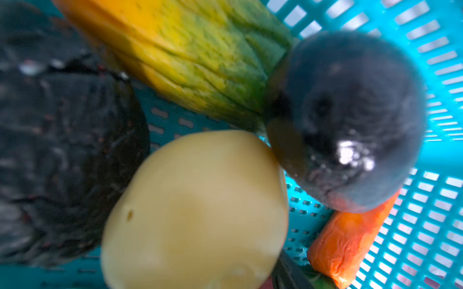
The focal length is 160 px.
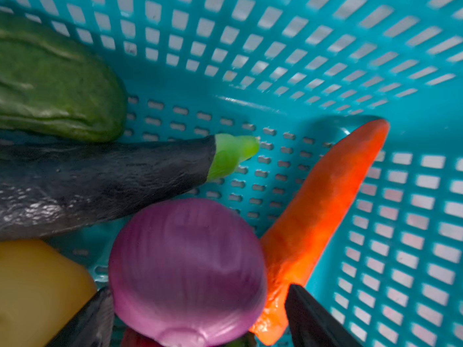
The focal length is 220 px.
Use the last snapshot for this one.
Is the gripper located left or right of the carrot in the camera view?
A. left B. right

A

